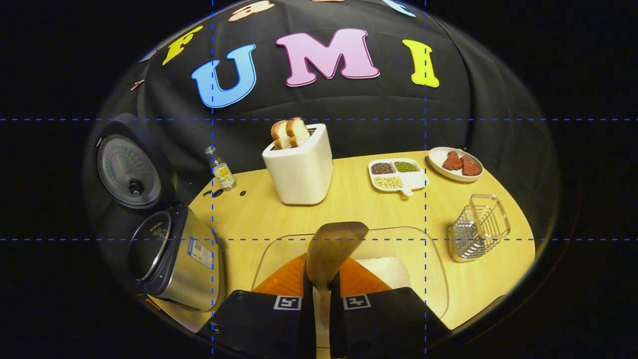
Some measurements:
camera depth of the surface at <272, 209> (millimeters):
408
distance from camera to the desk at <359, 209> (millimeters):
349
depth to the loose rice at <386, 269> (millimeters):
201
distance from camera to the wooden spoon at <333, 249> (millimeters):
78
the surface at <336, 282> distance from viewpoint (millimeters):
83
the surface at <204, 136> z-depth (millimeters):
549
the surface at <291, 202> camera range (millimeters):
398
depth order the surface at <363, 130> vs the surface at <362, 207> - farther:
surface at <363, 130>
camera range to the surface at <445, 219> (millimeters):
258
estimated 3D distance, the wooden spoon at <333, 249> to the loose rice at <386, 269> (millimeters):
192
